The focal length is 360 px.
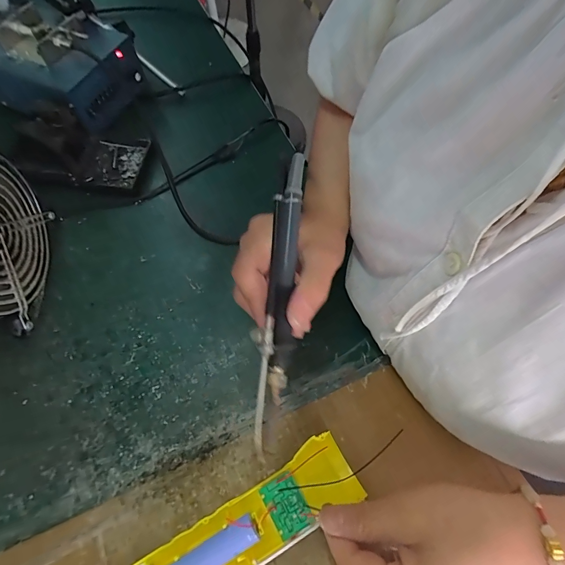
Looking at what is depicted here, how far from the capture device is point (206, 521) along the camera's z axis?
243mm

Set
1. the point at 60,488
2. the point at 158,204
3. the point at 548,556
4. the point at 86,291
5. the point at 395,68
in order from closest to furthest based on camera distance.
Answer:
the point at 548,556 < the point at 395,68 < the point at 60,488 < the point at 86,291 < the point at 158,204

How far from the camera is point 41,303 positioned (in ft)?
1.08

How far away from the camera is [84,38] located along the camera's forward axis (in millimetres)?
334

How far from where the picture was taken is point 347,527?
21.1 cm

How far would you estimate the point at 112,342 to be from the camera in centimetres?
32.2

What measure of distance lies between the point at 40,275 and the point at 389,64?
33.3 centimetres

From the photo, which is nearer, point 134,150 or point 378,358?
point 378,358

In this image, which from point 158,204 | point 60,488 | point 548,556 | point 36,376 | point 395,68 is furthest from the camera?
point 158,204

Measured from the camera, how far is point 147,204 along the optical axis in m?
0.39

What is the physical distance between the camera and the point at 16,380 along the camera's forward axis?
303mm

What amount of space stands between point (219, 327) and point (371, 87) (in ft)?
0.75

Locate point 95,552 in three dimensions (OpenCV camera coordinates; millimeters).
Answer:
(-130, 188, 250)

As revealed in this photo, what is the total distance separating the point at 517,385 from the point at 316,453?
0.14m

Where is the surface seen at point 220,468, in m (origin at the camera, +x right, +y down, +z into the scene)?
(-0.048, 0.143, 0.276)

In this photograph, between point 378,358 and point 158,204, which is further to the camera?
point 158,204

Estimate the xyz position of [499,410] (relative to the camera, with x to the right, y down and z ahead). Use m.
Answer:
(0.127, 0.075, 0.210)

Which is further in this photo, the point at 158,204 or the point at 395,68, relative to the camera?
the point at 158,204

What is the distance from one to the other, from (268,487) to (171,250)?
235 mm

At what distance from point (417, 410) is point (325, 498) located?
0.348 feet

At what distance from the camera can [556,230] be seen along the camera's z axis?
0.16 metres

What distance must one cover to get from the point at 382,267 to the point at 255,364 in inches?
5.43

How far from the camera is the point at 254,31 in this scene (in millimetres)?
889
